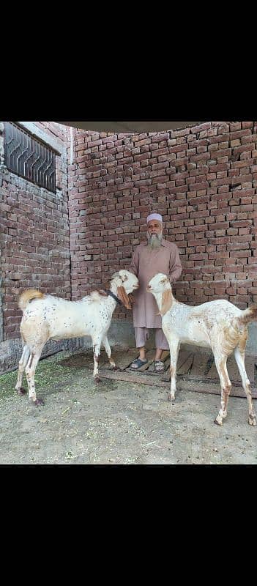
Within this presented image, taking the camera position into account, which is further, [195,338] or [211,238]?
[211,238]

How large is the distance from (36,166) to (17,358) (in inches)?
121

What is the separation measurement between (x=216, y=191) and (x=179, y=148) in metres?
0.97

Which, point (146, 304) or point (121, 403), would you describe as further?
point (146, 304)

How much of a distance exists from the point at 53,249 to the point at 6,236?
1.06m

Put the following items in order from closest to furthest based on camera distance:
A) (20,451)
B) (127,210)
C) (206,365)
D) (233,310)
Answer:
(20,451), (233,310), (206,365), (127,210)

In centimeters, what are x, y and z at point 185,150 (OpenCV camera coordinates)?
(92, -230, 459)

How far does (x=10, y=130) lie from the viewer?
4.08 meters

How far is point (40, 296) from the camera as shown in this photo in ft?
10.1

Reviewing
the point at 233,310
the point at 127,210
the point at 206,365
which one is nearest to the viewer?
the point at 233,310

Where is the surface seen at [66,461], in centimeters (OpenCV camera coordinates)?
(-43, 118, 198)

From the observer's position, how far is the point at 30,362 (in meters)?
3.09

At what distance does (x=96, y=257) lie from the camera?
17.3 feet

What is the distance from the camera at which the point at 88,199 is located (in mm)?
5305

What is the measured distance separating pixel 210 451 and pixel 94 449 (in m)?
0.85

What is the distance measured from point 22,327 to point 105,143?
3.83 metres

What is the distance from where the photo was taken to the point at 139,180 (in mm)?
4906

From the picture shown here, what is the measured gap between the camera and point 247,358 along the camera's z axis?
402cm

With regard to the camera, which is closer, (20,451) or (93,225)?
(20,451)

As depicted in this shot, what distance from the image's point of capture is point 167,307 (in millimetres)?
3156

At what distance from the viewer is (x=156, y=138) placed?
4.78 meters

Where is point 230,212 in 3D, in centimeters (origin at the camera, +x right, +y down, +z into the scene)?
(155, -123, 433)

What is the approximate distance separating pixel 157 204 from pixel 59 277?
2.17 metres
